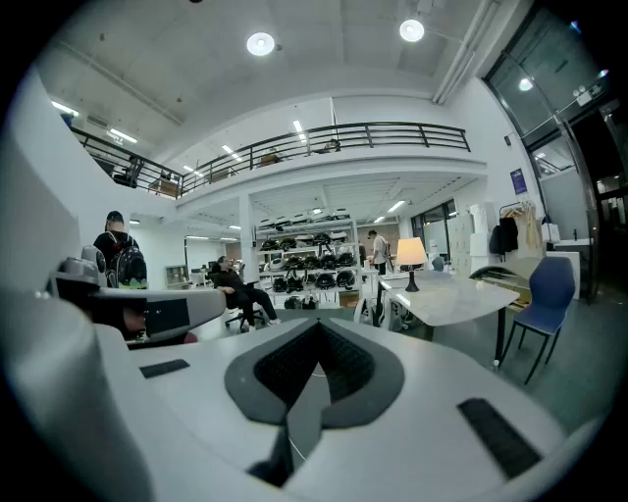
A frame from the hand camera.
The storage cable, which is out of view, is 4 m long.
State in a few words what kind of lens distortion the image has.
Strong fisheye distortion with dark corners

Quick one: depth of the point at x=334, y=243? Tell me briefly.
About 259 centimeters from the camera.

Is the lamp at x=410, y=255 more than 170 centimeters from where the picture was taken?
no

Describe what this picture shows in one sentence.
A fisheye view of a white, two-level workspace with a railed mezzanine, shelves of dark items, a table with a lit lamp, a blue chair and a few people, with pale machine parts in the foreground.

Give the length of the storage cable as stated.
4 m

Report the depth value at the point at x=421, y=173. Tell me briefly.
Its depth is about 236 centimeters.

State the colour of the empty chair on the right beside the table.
Blue

